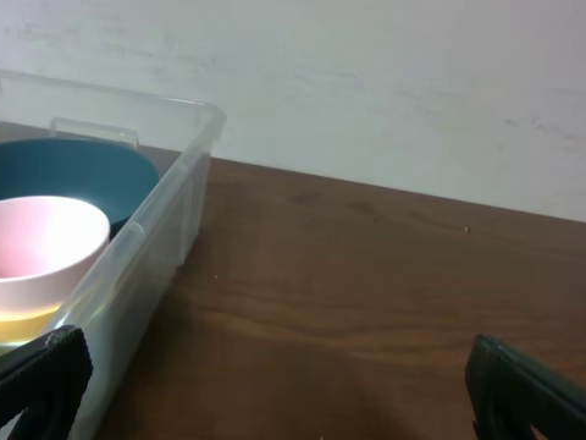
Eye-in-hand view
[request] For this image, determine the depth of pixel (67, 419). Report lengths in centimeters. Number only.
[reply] 8.6
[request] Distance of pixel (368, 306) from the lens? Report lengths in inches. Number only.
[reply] 15.0
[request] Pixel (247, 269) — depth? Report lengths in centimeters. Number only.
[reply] 39.9
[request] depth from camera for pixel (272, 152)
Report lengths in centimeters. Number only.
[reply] 62.3
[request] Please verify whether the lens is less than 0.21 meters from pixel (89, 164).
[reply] Nope
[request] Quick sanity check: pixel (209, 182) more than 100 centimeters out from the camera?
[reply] Nope
